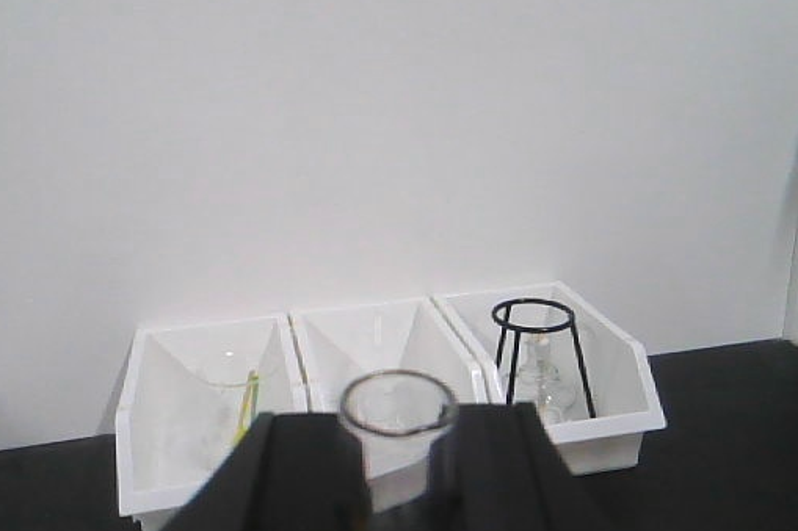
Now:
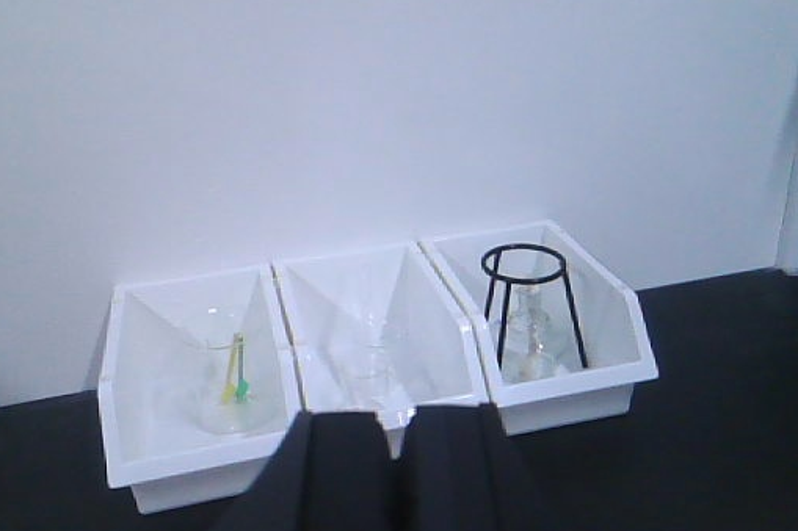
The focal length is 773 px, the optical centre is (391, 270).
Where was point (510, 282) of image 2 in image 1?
[520, 332]
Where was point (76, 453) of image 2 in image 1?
[86, 490]
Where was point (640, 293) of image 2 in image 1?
[649, 355]
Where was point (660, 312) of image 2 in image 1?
[670, 376]
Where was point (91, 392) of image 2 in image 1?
[106, 433]
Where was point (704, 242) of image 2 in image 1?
[711, 310]
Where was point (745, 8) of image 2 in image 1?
[743, 86]
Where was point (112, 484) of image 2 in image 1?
[122, 512]
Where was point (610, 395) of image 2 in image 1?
[620, 445]
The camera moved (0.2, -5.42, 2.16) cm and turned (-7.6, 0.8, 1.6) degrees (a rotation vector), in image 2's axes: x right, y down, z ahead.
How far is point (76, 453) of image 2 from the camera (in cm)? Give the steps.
Match in image 1: (86, 490)
Lens distortion: small
Corrected for the turn = (86, 490) rotated by (7.6, -0.8, -1.6) degrees = (87, 392)
Parallax in y = 392 − 453 = -61 px
Pixels from centre = 392 − 270 = 122 px
Depth = (focal length × move down − pixels from centre × move ahead) / parallax = (773 × (-5.42) − 122 × 2.16) / (-61) = (-4189.66 − 263.52) / (-61) = -4453.18 / (-61) = 73.0 cm
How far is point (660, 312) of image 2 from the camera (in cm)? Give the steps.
Match in image 1: (670, 376)
Lens distortion: small
Corrected for the turn = (670, 376) rotated by (7.6, -0.8, -1.6) degrees = (657, 265)
Parallax in y = 265 − 312 = -47 px
Pixels from centre = 265 − 270 = -5 px
Depth = (focal length × move down − pixels from centre × move ahead) / parallax = (773 × (-5.42) − (-5) × 2.16) / (-47) = (-4189.66 − (-10.8)) / (-47) = -4178.86 / (-47) = 88.9 cm
